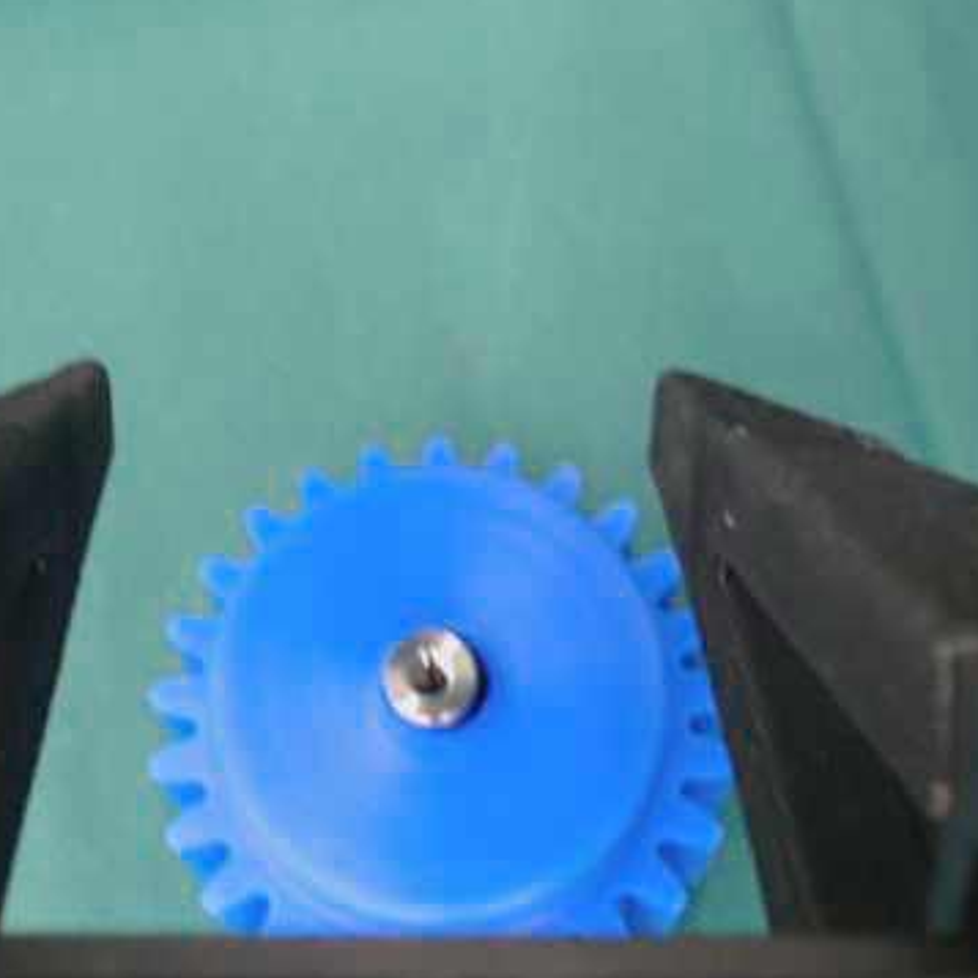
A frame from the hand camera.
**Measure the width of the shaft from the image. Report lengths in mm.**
Around 12 mm

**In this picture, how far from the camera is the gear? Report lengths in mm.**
Around 222 mm

